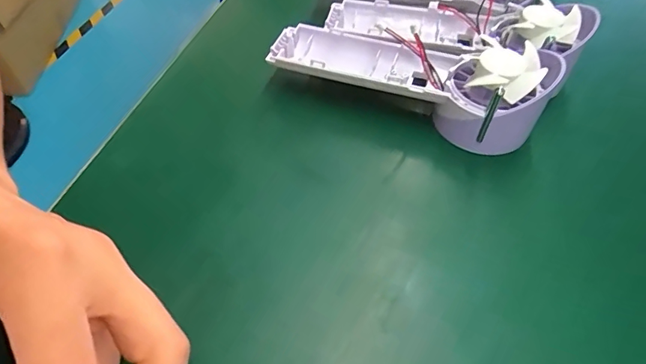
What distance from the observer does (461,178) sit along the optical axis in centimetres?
29.9

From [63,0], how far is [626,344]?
1745 millimetres

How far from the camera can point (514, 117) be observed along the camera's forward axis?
25.2 centimetres

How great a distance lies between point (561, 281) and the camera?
13.82 inches

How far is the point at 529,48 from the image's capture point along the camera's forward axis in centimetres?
25.6

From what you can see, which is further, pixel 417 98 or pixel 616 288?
pixel 616 288

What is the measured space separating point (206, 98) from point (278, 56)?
527 mm

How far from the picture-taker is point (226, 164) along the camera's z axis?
31.88 inches

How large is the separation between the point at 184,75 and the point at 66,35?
1067 millimetres

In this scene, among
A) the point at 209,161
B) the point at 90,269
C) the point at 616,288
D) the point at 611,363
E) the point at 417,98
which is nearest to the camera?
the point at 90,269

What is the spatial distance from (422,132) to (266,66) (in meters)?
0.426

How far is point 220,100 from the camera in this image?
0.755 metres

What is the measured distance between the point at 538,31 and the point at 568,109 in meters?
0.055

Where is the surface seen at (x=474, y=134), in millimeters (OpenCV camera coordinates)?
(92, -29, 264)

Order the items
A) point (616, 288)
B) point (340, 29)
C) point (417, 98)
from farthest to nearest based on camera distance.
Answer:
point (616, 288), point (340, 29), point (417, 98)

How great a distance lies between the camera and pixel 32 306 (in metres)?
0.134

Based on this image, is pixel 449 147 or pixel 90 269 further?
pixel 449 147

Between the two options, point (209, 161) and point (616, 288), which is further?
point (209, 161)

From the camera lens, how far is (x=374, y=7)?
32.0 centimetres

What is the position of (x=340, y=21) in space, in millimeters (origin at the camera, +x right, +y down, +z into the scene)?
(12, -112, 304)

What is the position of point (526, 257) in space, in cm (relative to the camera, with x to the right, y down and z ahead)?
(16.5, 6.2, 35.1)

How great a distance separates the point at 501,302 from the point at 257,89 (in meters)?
0.478

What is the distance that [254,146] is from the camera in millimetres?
761
